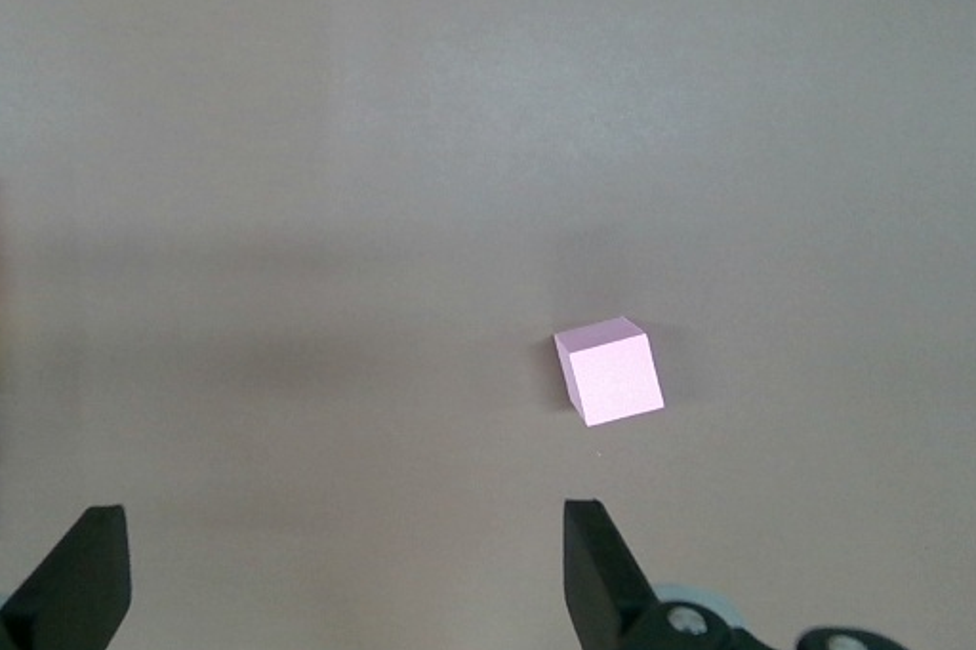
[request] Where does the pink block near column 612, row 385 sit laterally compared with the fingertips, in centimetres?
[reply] right: 17.9cm
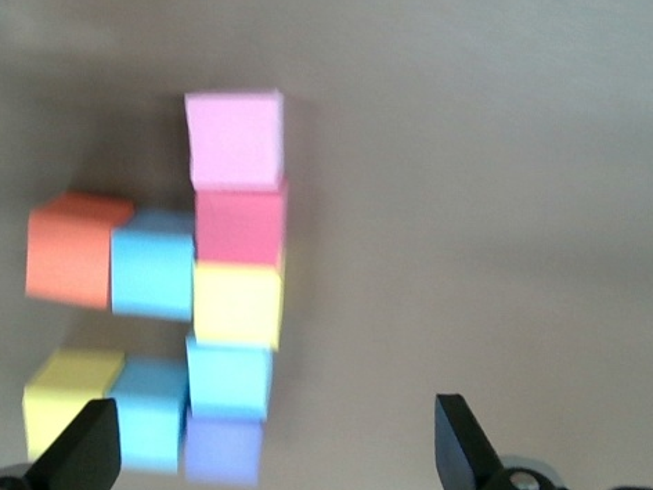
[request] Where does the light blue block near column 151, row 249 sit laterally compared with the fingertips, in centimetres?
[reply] left: 10.6cm
